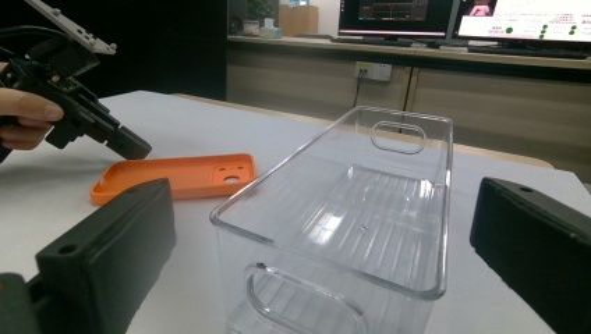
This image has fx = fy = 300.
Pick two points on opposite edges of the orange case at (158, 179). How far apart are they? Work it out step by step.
True size ≈ 15.2 cm
Edges: (95, 183), (254, 173)
Size in the image = √((254 - 95)² + (183 - 173)²) = 159 px
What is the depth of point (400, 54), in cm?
131.9
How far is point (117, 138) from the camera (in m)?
0.321
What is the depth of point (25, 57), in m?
0.281
